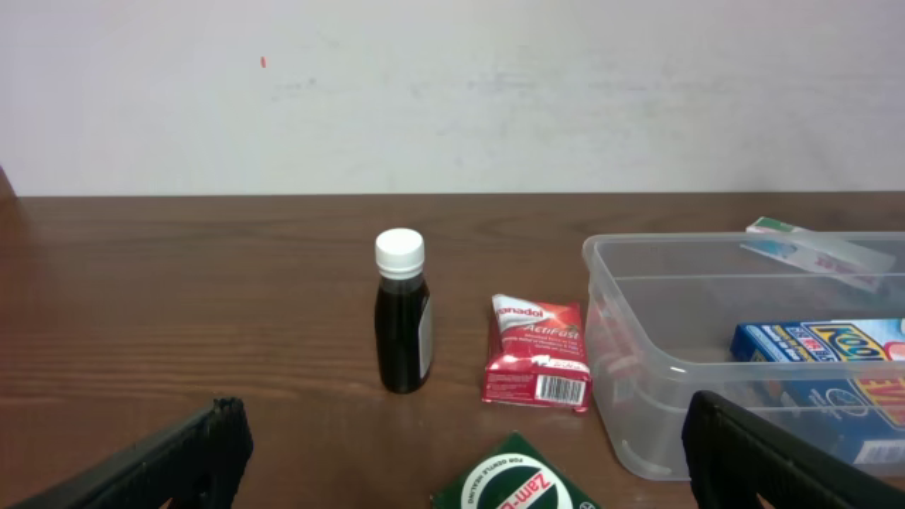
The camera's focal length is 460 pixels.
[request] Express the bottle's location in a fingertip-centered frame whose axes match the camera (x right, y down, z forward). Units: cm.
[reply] (-3.2, 1.4, 19.7)
